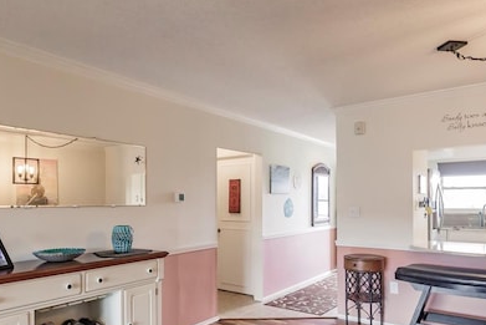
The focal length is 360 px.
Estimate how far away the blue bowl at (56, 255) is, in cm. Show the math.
Edges: (32, 253), (84, 253)
Physical span: about 35.4 cm
Span in the image = 84 - 32 = 52 px
Distance from the camera = focal length * physical span / span in the image = 360 * 35.4 / 52 = 245.1 cm
